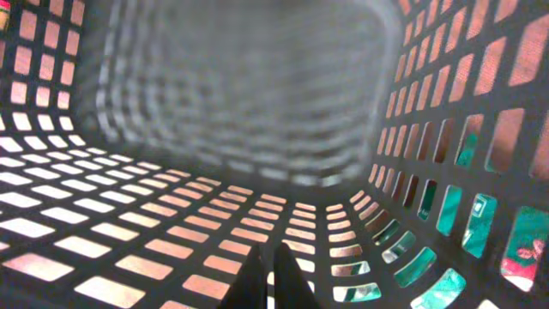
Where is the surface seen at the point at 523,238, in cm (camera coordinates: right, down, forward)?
(20.9, 7.0, 22.9)

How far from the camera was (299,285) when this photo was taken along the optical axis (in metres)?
0.065

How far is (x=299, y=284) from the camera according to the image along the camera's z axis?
65 mm

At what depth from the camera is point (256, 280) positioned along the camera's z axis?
0.068m

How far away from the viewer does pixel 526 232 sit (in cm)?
23.0

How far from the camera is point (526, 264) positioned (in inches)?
8.92

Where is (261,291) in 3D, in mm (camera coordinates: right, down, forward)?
(-3, 32, 65)

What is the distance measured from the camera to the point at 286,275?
0.070 m

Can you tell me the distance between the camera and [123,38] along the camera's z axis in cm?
44.3

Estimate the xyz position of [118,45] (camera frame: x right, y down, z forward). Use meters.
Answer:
(-0.246, -0.175, 0.444)

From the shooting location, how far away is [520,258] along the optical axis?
0.228 meters

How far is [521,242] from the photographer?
9.02 inches
